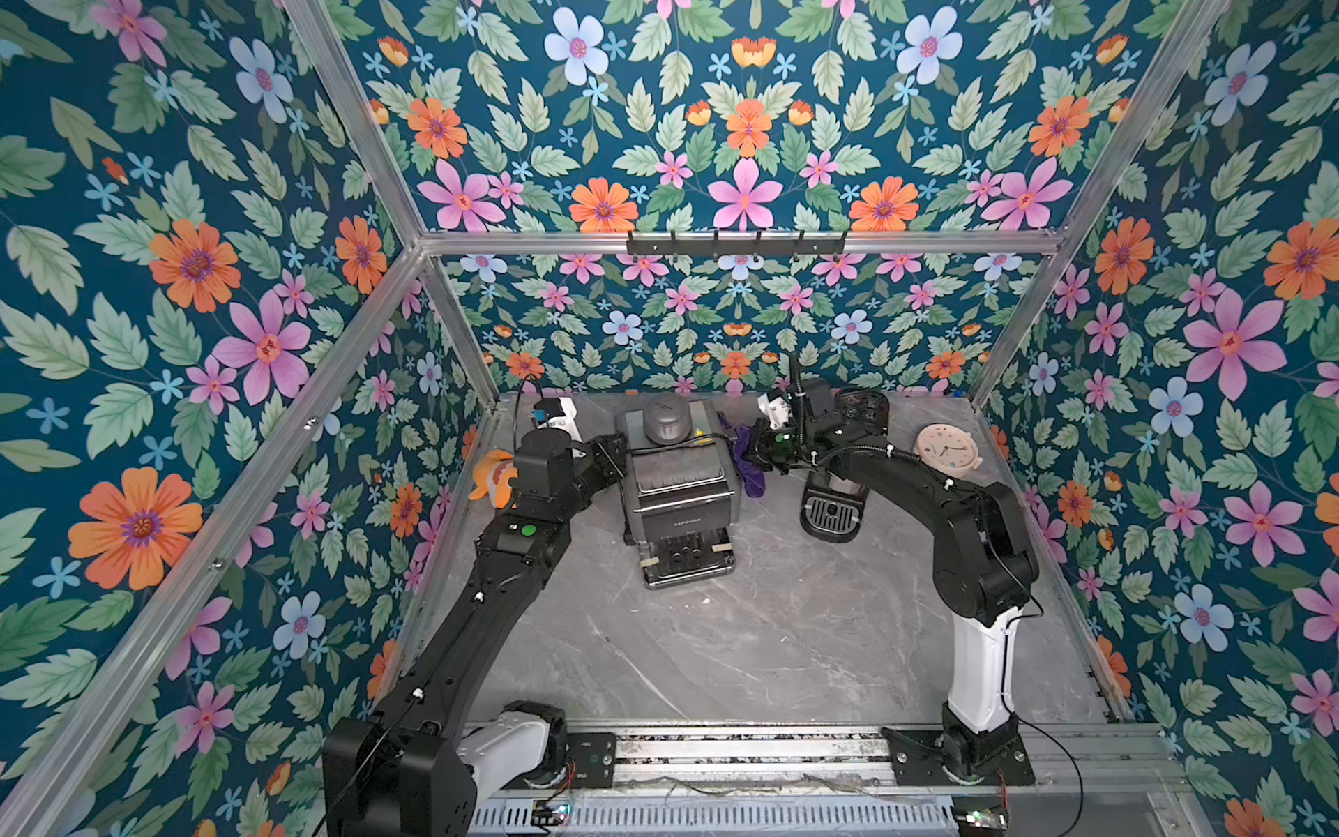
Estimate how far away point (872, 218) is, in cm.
93.4
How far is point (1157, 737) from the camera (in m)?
0.780
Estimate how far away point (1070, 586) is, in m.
0.978
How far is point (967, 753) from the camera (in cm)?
65.5
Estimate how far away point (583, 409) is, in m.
1.211
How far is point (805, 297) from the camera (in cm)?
106.4
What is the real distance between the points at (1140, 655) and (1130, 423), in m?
0.375
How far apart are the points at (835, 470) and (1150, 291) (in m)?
0.579
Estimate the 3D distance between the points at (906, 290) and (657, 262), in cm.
51.1
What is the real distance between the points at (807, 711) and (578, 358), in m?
0.856
